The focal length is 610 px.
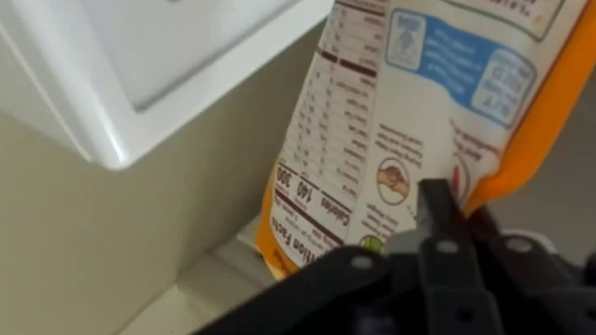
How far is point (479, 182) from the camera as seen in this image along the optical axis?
0.153 metres

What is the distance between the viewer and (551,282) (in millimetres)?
112

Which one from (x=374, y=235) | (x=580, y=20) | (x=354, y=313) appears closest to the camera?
(x=354, y=313)

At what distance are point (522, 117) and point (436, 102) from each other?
0.025 metres

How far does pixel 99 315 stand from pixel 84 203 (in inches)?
7.47

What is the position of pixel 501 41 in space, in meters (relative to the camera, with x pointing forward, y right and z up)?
(0.147, 0.050, 0.031)

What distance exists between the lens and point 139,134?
260mm

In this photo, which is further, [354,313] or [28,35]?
[28,35]

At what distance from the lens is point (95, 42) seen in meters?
0.225

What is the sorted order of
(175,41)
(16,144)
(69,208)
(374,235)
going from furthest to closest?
(69,208), (16,144), (175,41), (374,235)

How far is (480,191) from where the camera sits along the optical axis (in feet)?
0.499

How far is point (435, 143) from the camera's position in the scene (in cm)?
16.5

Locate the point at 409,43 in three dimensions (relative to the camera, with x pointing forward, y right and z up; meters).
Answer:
(0.166, 0.031, 0.034)

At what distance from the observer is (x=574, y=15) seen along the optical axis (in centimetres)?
13.7

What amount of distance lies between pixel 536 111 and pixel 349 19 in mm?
64

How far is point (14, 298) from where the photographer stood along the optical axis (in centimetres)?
67.9

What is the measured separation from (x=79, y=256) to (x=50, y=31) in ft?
1.818

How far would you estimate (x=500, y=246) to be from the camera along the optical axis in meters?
0.127

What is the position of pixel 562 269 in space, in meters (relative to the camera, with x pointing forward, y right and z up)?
(0.118, 0.052, -0.020)

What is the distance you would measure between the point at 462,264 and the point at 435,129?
53mm

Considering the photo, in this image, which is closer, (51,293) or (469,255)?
(469,255)

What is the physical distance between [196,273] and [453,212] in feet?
2.637

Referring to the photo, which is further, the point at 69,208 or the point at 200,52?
the point at 69,208
